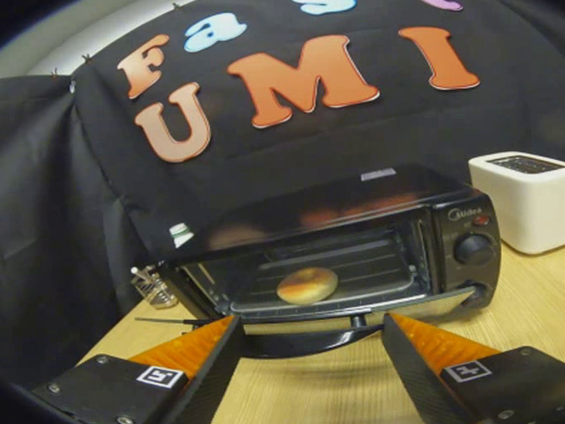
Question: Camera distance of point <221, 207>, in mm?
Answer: ~707 mm.

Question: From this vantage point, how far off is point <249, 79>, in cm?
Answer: ~54.2 cm.

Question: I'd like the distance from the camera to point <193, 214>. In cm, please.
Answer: ~73.1 cm.

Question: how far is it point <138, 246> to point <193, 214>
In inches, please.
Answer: ~12.0 in.

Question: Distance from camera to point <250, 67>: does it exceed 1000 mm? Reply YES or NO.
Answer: NO.

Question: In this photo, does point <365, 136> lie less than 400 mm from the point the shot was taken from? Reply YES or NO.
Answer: NO.

